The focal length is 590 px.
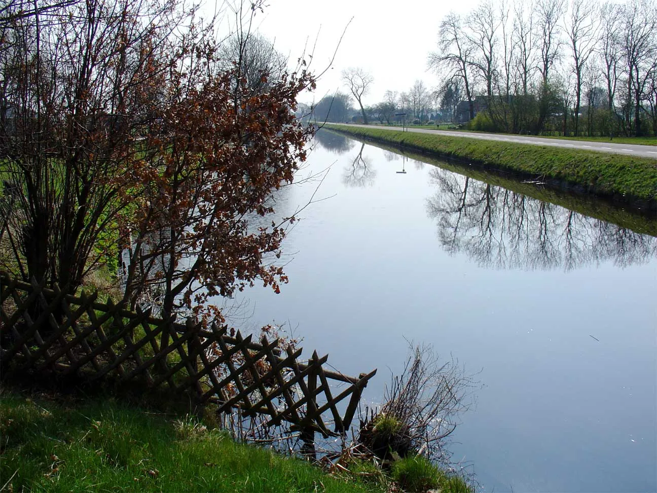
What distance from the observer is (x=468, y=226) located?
1727 cm

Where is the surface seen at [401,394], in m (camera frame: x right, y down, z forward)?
(0.73, 1.48, 5.85)

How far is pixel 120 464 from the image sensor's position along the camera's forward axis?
379cm

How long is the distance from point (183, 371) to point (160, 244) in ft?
4.41

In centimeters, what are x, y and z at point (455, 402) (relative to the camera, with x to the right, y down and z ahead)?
(143, 176, 661)

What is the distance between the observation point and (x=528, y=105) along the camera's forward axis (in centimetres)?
4522

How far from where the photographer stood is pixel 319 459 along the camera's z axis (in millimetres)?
5234

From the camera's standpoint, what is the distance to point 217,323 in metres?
6.55

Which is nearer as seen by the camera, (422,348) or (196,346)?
(196,346)

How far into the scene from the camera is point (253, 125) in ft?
17.1

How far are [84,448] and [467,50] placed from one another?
211 feet

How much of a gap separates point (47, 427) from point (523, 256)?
38.2 feet

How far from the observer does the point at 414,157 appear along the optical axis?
43.0 meters

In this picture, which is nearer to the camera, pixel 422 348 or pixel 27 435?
pixel 27 435

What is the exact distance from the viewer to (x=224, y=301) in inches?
374

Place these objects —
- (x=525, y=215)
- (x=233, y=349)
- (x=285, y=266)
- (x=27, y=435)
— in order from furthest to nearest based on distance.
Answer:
(x=525, y=215) → (x=285, y=266) → (x=233, y=349) → (x=27, y=435)

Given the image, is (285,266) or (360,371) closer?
(360,371)

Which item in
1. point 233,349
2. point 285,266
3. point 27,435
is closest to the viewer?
point 27,435

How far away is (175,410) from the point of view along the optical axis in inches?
205

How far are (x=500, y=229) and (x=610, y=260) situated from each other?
4.08m

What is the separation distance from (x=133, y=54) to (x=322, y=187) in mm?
20792

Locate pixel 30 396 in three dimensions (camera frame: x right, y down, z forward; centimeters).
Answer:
(-248, 125, 488)

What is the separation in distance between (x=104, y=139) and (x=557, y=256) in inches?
427
